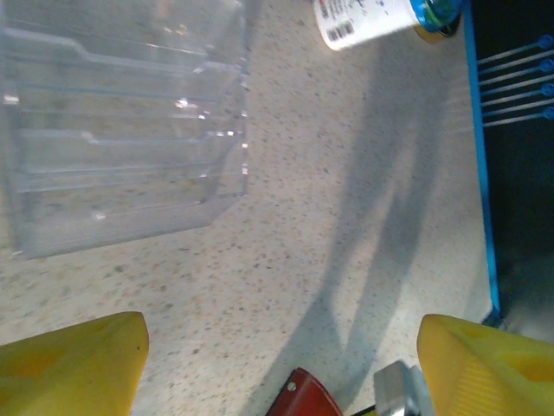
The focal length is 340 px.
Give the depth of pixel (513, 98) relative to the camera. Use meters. approx. 0.561 meters
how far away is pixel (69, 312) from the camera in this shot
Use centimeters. approx. 17.1 centimeters
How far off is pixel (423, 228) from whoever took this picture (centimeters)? approx. 42.7 centimeters
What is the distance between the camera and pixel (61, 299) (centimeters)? approx. 16.9 centimeters
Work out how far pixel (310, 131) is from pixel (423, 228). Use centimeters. approx. 22.7 centimeters
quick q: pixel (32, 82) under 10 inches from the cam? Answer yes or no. yes
